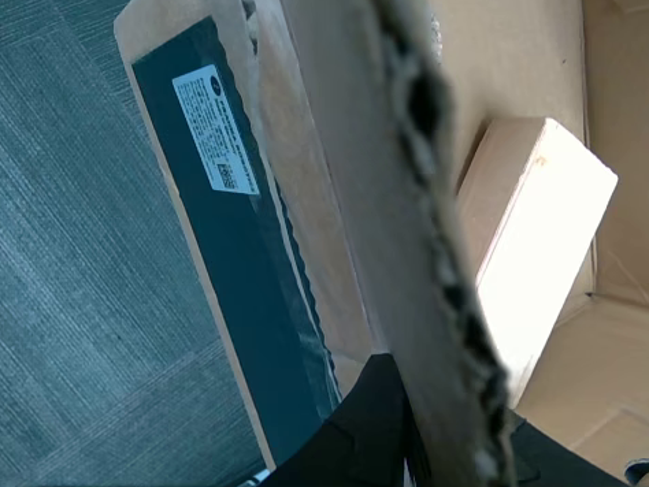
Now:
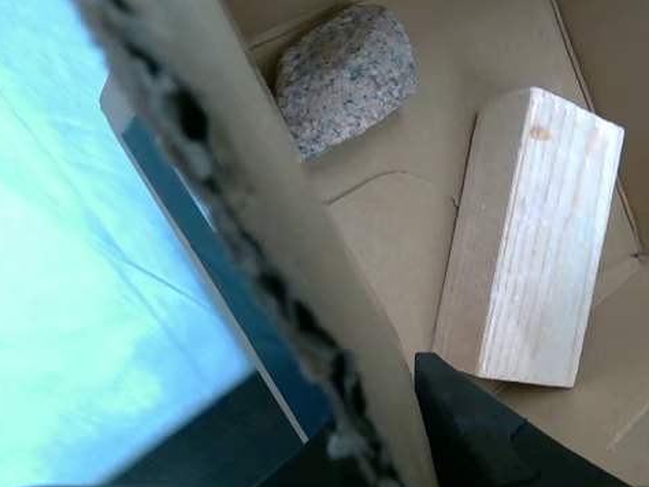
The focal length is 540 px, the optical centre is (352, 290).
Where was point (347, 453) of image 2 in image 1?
on the gripper
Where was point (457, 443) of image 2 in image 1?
on the gripper
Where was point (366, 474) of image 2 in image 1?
on the gripper
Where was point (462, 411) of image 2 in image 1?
on the gripper
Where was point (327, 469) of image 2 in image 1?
on the gripper
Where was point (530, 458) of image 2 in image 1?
on the gripper
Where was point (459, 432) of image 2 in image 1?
on the gripper
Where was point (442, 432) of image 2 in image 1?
on the gripper
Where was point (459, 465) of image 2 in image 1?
on the gripper
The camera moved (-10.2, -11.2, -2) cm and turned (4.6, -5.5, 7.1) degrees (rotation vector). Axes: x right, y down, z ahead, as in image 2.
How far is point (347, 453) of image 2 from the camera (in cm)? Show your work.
Match in image 1: it moves with the camera, so can't triangulate
Depth ≈ 6.3 cm
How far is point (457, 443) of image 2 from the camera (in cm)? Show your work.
Match in image 1: it moves with the camera, so can't triangulate
Depth ≈ 7.0 cm
